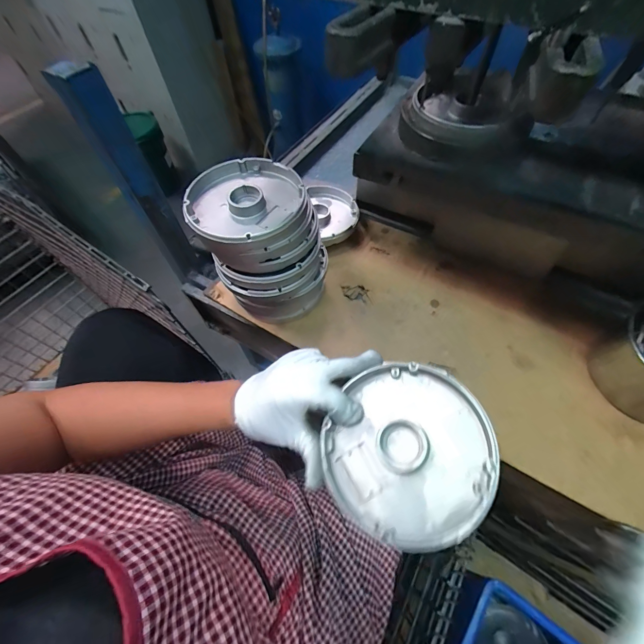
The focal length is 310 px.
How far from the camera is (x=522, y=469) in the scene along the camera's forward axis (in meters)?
0.364

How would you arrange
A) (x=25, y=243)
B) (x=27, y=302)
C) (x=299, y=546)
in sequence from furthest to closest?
(x=27, y=302)
(x=25, y=243)
(x=299, y=546)

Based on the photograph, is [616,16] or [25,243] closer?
[616,16]

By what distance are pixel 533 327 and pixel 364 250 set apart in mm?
292

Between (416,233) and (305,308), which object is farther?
(416,233)

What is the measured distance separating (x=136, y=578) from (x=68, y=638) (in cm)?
4.3

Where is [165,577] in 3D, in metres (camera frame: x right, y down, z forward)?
(-0.087, 0.143, 0.175)

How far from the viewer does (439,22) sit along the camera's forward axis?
8.68 inches

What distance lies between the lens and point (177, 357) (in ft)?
1.654

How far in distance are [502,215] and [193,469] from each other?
1.751 feet

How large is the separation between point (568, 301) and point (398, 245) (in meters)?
0.277

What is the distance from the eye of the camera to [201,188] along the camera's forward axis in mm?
388

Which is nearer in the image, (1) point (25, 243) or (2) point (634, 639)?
(2) point (634, 639)

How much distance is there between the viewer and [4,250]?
0.928 m

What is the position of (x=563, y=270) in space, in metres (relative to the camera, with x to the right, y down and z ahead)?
(0.383, -0.081, 0.496)

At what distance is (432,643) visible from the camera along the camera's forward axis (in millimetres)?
524

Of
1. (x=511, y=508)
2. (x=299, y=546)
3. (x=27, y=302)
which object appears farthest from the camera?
(x=27, y=302)

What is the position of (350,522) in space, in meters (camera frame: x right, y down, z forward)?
(0.039, 0.268, 0.419)

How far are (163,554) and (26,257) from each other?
1.149m

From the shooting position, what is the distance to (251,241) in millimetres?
333

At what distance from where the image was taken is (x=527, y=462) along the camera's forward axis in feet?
1.204

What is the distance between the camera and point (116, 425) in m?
0.317

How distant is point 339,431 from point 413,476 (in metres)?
0.074
